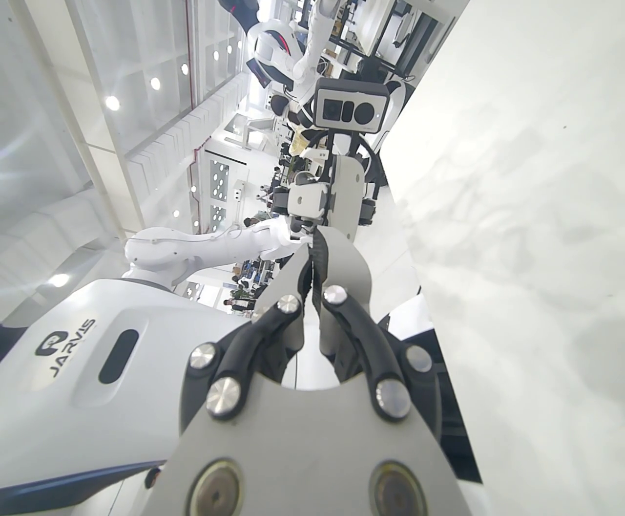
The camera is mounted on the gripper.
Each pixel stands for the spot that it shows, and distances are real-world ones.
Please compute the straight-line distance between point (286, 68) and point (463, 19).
1.18m
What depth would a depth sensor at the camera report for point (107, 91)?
3.12m
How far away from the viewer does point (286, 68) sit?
1.26m
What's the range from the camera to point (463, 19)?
0.36m
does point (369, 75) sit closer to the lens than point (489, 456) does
No
